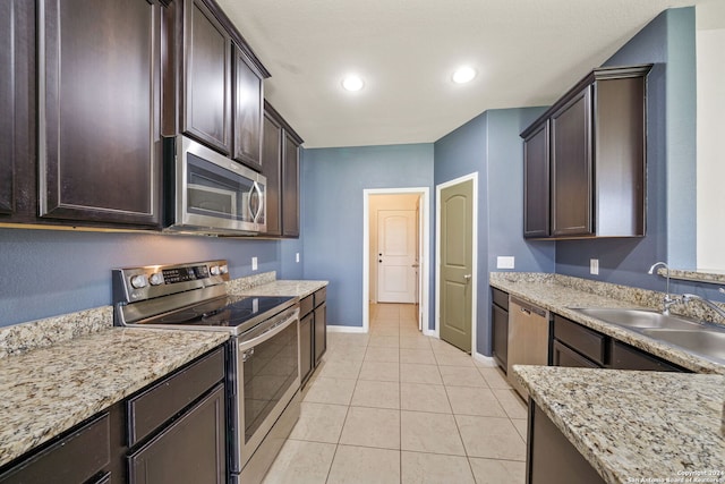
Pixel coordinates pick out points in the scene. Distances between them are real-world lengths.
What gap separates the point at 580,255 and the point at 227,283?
3015 millimetres

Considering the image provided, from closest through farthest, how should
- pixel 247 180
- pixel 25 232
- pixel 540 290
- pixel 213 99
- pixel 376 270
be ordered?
pixel 25 232
pixel 213 99
pixel 247 180
pixel 540 290
pixel 376 270

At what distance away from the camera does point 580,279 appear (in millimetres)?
2254

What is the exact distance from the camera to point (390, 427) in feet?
5.91

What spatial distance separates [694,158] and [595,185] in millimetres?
461

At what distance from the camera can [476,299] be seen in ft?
9.28

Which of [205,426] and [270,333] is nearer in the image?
[205,426]

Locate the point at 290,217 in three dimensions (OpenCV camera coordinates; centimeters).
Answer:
(-73, -25, 264)

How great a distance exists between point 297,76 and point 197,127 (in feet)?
4.05

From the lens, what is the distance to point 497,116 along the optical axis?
8.84ft

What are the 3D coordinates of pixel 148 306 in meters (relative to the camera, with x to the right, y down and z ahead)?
(-1.11, 0.34, 1.35)

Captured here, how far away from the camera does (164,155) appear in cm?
118

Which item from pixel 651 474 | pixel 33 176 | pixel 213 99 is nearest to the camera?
pixel 651 474

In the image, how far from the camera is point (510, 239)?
270cm

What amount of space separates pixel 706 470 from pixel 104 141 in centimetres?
174

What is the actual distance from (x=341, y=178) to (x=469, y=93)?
1902 mm

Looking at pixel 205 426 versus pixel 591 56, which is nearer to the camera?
pixel 205 426

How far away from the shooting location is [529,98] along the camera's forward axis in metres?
2.47

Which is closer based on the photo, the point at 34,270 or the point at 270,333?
the point at 34,270

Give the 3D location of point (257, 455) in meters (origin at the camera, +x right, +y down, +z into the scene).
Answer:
(-0.54, 1.09, 1.33)

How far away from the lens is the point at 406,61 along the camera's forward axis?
1.97 metres

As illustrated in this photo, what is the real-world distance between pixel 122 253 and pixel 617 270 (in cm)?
314

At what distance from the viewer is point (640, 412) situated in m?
0.57
